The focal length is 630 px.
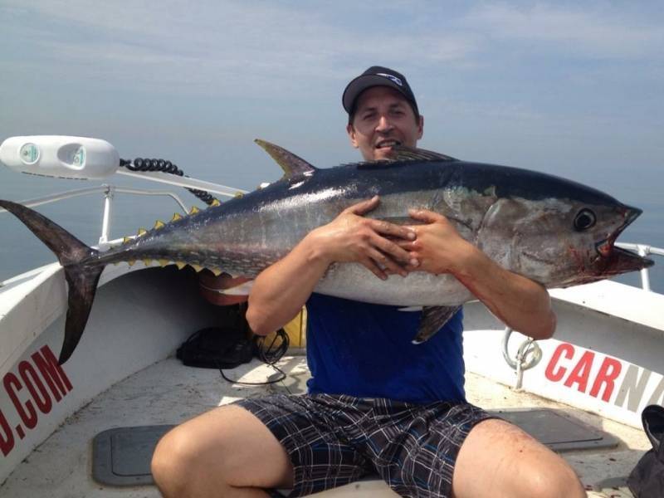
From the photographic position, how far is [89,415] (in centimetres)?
329

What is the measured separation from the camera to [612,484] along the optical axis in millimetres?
2752

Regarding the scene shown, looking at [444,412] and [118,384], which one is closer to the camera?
[444,412]

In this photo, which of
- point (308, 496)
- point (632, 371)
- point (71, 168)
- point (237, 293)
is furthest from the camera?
point (632, 371)

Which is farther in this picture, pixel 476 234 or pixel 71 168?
pixel 71 168

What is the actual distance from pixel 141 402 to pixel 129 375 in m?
0.48

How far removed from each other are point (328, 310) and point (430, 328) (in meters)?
0.43

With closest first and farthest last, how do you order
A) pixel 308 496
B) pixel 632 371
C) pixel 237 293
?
pixel 308 496 → pixel 237 293 → pixel 632 371

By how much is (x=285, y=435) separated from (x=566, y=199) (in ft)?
3.83

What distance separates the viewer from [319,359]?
2.29 m

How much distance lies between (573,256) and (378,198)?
0.64 metres

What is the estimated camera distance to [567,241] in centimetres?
197

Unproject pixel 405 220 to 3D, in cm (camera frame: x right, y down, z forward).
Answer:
(23, -9, 200)

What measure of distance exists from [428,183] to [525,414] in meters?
2.05

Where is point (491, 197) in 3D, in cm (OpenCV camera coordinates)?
(51, -17, 200)

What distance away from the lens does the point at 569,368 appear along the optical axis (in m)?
3.89

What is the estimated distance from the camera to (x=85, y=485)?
2.56 m

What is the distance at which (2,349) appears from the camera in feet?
7.25

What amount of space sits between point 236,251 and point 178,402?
67.1 inches

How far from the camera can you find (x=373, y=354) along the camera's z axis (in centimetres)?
220

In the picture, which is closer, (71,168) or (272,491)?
(272,491)

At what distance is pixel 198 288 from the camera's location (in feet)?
16.3

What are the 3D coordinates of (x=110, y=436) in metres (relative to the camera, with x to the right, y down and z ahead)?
(-1.05, 0.89, 2.98)
